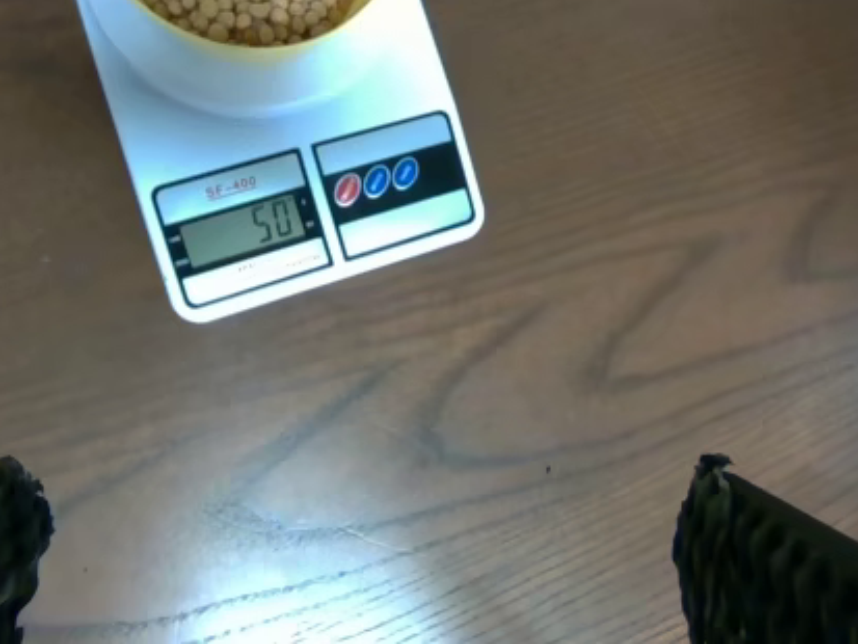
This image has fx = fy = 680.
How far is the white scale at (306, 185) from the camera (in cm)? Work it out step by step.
Physical size ≈ 15.0 cm
Edges: (117, 128), (429, 33)
Size in pixels = √((429 − 117)² + (128 − 33)²) = 326 px
Depth = focal length × physical size ÷ size in pixels = 680 × 15.0 ÷ 326 = 31.3 cm
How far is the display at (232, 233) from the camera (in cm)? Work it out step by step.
Physical size ≈ 5.1 cm
Edges: (187, 247), (298, 214)
Size in pixels = √((298 − 187)² + (247 − 214)²) = 116 px
Depth = focal length × physical size ÷ size in pixels = 680 × 5.1 ÷ 116 = 29.9 cm
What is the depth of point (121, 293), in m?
0.305
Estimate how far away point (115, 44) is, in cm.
26.8
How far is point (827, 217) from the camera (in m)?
0.387
